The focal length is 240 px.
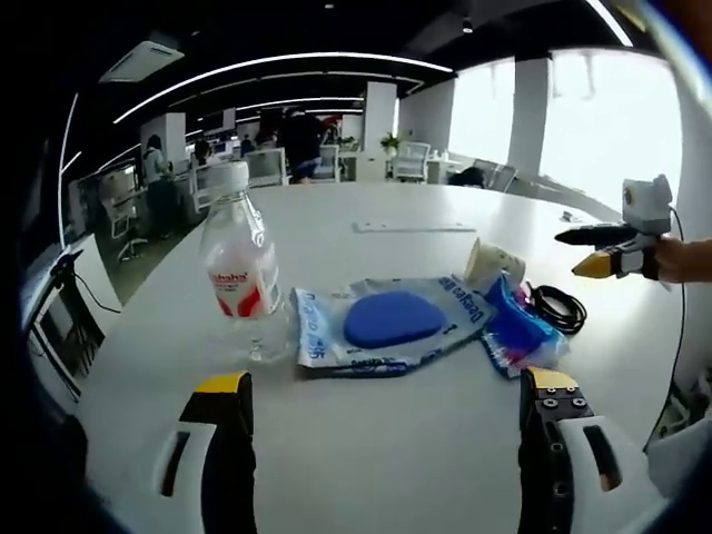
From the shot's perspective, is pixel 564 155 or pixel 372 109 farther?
pixel 372 109

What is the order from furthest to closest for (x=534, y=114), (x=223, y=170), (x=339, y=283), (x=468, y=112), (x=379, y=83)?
(x=379, y=83)
(x=468, y=112)
(x=534, y=114)
(x=339, y=283)
(x=223, y=170)

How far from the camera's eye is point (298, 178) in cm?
237.4

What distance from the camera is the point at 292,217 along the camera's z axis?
55.5 cm

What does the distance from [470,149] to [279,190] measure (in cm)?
368.7

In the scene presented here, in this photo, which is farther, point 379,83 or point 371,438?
point 379,83

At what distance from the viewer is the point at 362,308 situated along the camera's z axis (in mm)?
261

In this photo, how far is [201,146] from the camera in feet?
5.624

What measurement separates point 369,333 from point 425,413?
9.7 cm

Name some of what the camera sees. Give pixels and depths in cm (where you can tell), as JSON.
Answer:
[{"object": "round white desk", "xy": [367, 445], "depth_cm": 14.3}, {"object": "clear bottle", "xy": [243, 273]}, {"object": "flat packet", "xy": [385, 325], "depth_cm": 24.2}]

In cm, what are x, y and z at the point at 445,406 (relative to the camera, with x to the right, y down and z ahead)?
(5.7, 11.3, 17.4)

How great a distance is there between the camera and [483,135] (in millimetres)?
3018

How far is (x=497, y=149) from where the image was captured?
282.8 cm

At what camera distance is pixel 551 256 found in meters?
0.463

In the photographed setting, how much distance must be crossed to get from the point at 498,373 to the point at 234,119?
3.569 m

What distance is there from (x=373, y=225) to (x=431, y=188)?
0.570 metres

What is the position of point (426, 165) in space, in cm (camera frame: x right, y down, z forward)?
(70.7, -161.4, 317.4)

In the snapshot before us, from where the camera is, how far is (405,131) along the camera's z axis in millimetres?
5327
